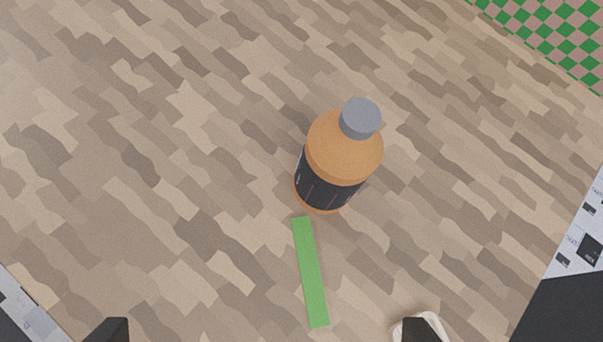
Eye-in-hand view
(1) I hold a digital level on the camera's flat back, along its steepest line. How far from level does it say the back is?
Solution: Around 23°.
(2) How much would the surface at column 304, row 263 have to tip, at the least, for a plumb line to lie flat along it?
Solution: Around 90°.
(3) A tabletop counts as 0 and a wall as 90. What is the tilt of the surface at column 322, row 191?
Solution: Around 90°.
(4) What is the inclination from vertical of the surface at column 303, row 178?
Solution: Around 0°.
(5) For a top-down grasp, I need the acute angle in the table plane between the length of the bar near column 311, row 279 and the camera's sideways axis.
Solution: Around 79°.
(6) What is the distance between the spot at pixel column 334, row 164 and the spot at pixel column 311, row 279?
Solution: Around 13.6 centimetres.
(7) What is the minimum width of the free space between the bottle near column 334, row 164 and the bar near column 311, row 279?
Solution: Around 0.6 centimetres.
